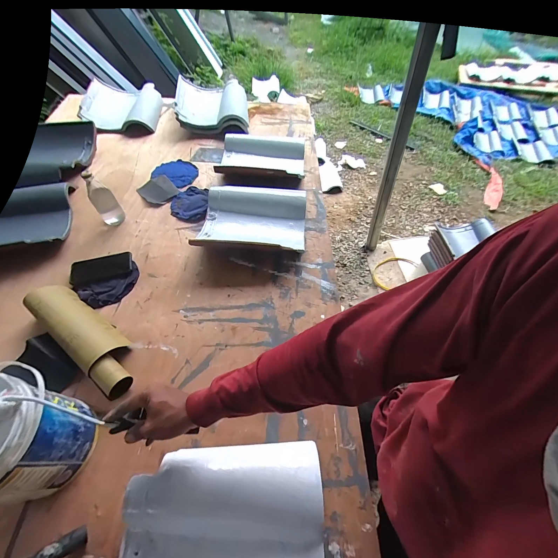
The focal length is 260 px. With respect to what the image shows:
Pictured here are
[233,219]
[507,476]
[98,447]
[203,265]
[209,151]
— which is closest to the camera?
[507,476]

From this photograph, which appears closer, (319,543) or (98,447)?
(319,543)

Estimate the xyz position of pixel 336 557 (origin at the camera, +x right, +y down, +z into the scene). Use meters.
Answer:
(0.093, 0.450, 0.428)

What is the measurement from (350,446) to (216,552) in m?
0.279

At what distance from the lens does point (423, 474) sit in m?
0.352

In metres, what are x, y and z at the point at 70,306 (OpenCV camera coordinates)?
(-0.511, 0.068, 0.651)

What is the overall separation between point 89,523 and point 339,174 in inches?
97.69

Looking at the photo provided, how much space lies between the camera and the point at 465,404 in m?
0.259

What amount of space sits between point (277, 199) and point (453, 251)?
104.3 centimetres

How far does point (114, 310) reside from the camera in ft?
2.262

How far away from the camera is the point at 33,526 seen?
458 mm

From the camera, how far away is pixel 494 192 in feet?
6.913

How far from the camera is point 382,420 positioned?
0.497 meters

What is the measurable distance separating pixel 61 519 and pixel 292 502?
402 mm

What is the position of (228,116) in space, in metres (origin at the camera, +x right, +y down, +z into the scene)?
(-0.223, -0.709, 1.157)

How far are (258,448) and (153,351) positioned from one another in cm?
32.7

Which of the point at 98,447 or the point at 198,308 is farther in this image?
the point at 198,308

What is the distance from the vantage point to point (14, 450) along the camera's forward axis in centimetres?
36.3

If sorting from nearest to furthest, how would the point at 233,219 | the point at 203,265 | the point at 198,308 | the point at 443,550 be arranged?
the point at 443,550 → the point at 198,308 → the point at 203,265 → the point at 233,219

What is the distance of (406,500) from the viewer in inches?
14.44

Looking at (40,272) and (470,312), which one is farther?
(40,272)

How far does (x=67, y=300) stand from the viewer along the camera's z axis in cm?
66.3

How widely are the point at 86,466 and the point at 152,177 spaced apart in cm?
91.4
